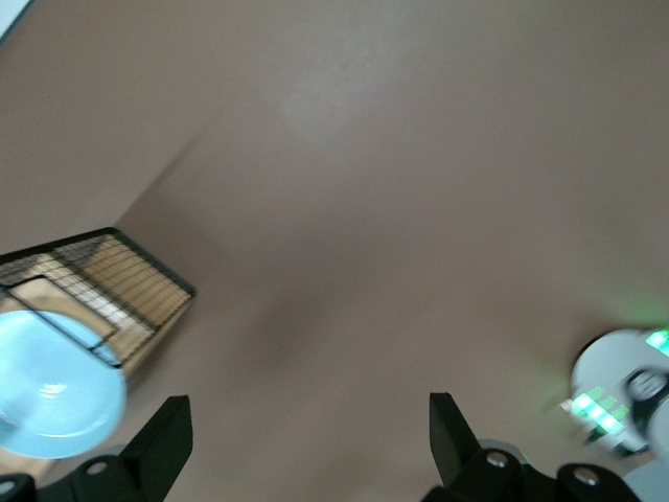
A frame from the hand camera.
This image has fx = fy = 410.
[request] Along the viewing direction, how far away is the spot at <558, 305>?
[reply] I'd estimate 64.5 centimetres.
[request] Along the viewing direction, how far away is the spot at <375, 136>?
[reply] I'd estimate 57.8 centimetres.
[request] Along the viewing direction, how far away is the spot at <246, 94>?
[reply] I'd estimate 56.0 centimetres.
